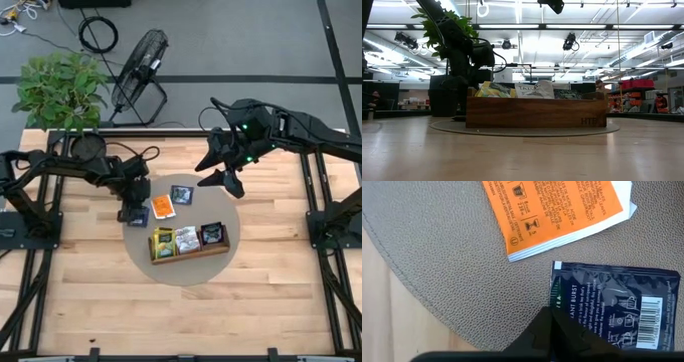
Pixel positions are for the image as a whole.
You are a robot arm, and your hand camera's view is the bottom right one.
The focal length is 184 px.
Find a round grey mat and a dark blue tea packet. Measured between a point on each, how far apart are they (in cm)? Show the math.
Round grey mat: pixel (437, 255), depth ≈ 10.2 cm
Dark blue tea packet: pixel (618, 305), depth ≈ 10.7 cm
Difference across the image ≈ 10.7 cm
Depth difference = 10.7 - 10.2 = 0.5 cm
Straight-line distance = √(difference across the image² + depth difference²) = √(10.7² + 0.5²) = 10.7 cm
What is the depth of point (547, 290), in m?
0.107
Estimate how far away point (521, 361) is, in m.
0.034
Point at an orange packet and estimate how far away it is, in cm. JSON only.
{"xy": [555, 209], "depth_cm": 10.3}
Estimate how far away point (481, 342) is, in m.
0.104
